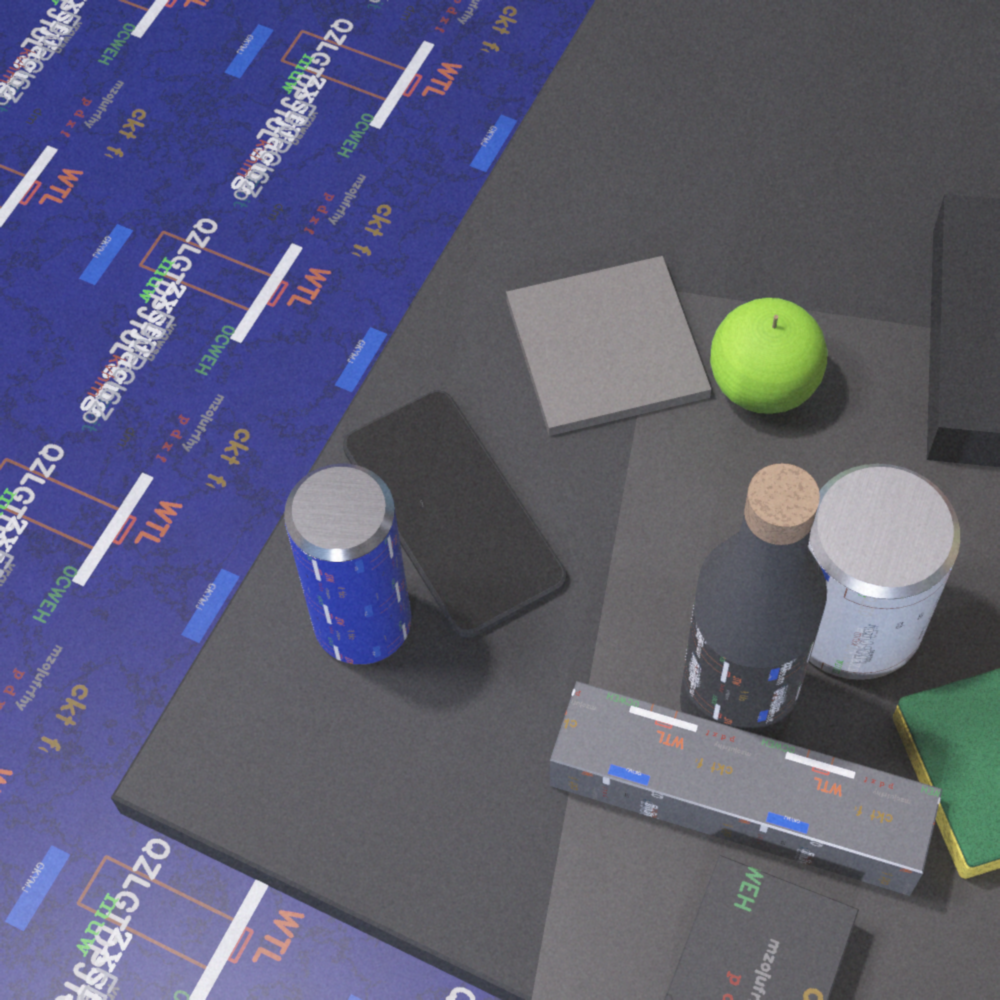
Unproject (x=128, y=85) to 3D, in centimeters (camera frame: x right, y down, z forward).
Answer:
(-45.1, -50.3, 232.4)

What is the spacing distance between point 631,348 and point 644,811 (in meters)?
0.28

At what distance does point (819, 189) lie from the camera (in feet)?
3.82

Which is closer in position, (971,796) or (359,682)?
(971,796)

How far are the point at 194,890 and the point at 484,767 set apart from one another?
36.85 inches

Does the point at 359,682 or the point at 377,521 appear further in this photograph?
the point at 359,682

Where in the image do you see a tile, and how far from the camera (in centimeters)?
(607, 345), 110.3 centimeters

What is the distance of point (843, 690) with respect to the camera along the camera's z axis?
101.0cm

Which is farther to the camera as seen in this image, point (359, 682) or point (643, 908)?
point (359, 682)

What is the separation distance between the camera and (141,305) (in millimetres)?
2173

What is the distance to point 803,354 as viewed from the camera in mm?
1045

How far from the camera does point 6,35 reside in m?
2.37

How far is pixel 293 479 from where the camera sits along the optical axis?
206.3 centimetres

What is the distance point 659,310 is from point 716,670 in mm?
277

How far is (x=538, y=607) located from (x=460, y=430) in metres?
0.12

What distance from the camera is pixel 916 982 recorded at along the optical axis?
0.94 metres

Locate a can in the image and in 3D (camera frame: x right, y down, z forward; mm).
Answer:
(349,562), at (-72, 30, 911)

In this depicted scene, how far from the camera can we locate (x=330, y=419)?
6.880ft

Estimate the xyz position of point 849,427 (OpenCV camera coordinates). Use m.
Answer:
(0.198, -0.041, 1.085)
